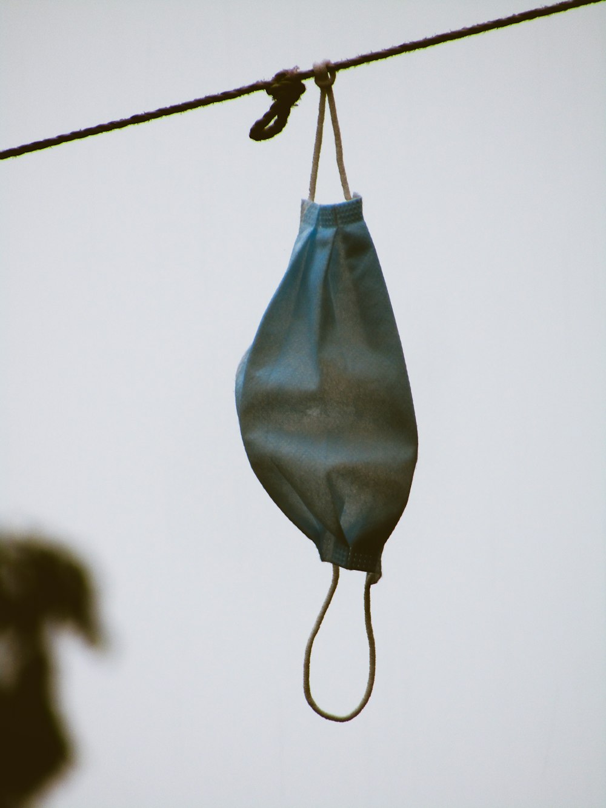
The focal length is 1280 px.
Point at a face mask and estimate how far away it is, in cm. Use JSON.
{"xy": [333, 395], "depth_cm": 58.6}
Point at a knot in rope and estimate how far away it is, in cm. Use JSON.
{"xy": [280, 105], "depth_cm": 57.2}
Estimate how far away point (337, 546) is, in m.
0.587
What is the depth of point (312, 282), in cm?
59.1
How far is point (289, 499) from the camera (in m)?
0.592
